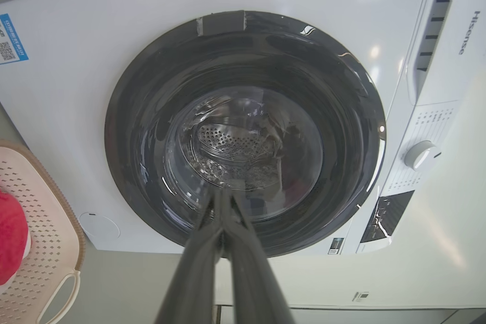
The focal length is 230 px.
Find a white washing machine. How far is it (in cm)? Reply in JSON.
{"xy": [280, 99], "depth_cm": 41.3}
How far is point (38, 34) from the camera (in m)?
0.388
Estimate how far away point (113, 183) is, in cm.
55.6
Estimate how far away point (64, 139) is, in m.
0.498
